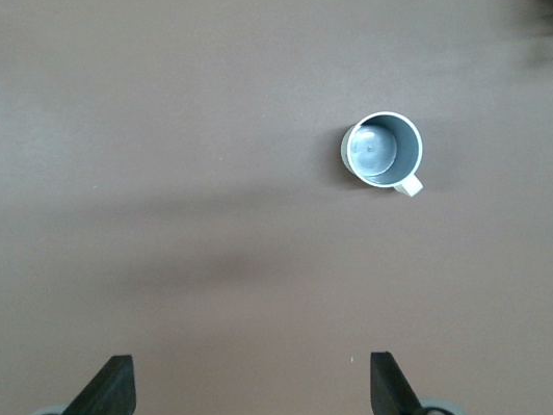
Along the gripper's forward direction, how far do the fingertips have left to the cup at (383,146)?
379 millimeters

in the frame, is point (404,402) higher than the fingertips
no

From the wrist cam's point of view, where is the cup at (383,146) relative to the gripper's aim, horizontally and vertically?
right 150 millimeters / up 104 millimeters

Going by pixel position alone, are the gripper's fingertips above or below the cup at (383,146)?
below

